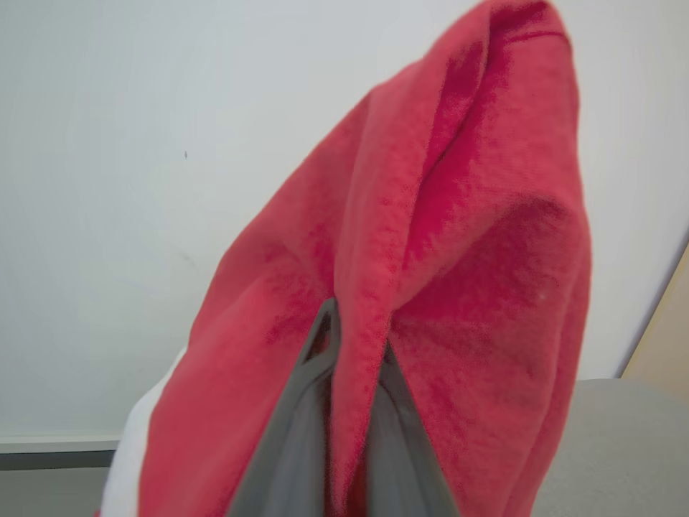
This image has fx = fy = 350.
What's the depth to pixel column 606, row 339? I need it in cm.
The camera is 99.4 cm from pixel column 606, row 339.
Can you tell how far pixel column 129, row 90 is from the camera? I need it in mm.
Roughly 493 mm.
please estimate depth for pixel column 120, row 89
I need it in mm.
Depth: 489 mm.
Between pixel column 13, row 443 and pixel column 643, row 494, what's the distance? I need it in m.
0.927 m
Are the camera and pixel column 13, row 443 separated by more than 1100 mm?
no
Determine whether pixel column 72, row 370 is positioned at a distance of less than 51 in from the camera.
yes
